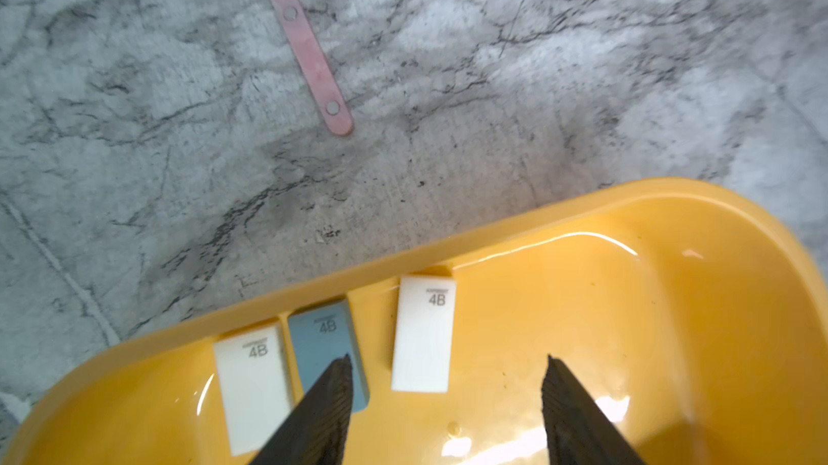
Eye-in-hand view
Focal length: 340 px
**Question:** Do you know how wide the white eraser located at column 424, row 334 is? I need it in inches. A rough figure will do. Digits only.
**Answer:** 1

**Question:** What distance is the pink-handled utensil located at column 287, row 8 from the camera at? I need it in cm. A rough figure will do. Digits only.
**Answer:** 15

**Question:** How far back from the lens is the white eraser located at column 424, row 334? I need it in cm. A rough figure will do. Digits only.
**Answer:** 14

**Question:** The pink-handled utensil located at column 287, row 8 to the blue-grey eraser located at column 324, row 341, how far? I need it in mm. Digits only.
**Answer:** 137

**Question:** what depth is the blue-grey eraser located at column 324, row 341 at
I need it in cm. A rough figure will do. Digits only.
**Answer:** 14

